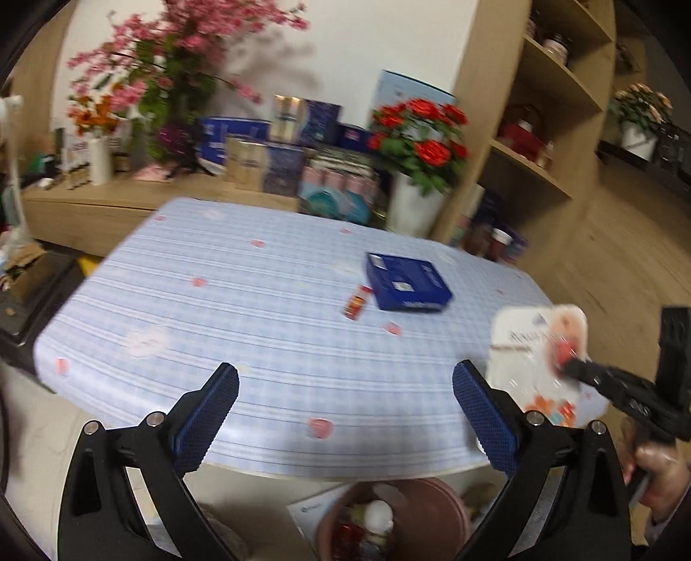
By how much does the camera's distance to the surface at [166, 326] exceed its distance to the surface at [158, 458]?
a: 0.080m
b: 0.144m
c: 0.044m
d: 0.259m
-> d
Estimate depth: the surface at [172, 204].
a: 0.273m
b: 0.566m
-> b
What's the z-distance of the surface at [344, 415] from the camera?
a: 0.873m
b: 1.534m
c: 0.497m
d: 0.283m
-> d
